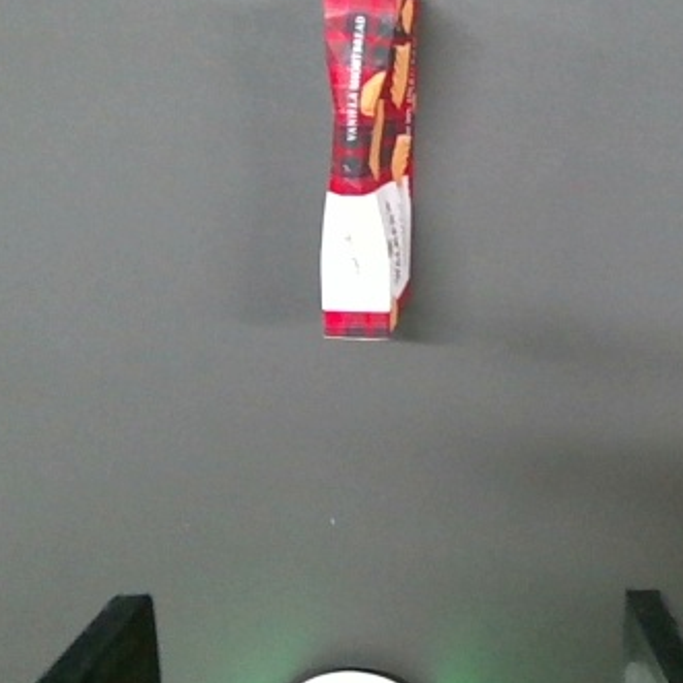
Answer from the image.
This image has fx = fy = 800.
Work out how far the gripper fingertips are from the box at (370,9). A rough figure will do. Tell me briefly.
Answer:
37 centimeters in a straight line.
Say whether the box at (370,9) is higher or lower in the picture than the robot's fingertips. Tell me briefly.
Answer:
The box at (370,9) is higher in the picture.
